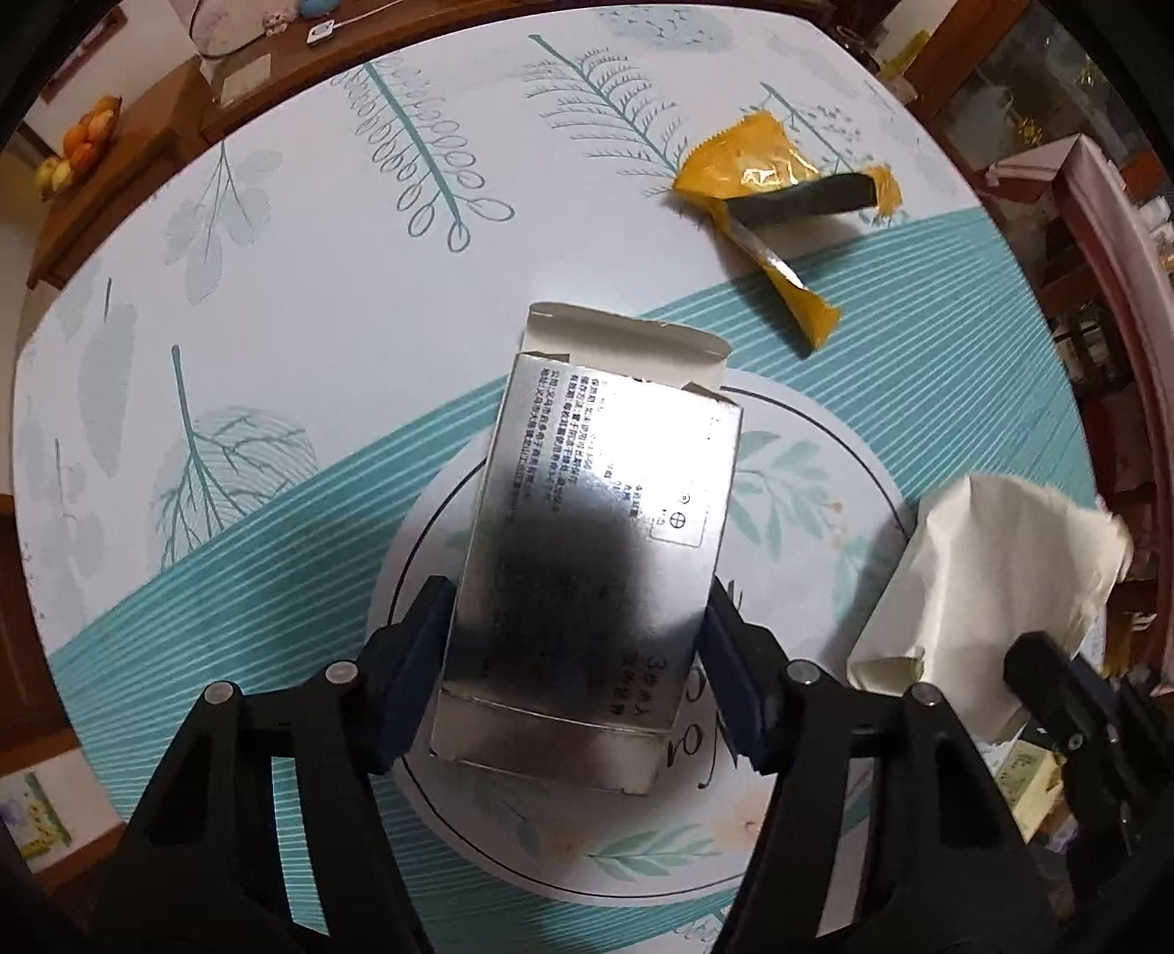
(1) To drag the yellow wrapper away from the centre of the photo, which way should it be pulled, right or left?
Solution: Right.
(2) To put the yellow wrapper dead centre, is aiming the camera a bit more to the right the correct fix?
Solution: Yes.
